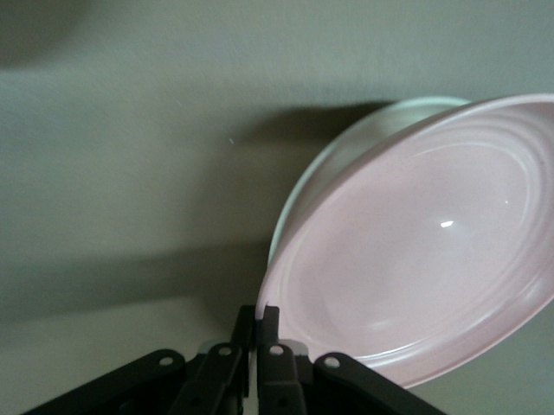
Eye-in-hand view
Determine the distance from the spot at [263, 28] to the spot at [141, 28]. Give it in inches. 2.3in
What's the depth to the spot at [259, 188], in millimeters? 196mm
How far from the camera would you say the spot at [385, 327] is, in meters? 0.214m
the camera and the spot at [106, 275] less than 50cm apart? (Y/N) Y
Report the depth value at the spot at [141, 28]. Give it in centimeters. 15.5cm
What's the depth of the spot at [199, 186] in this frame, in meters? 0.186m
